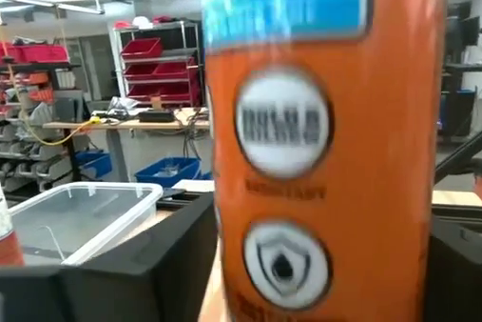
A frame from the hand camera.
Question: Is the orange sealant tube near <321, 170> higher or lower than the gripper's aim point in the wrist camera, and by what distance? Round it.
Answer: 3 centimetres up

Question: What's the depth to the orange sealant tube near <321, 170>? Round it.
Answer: About 6 centimetres

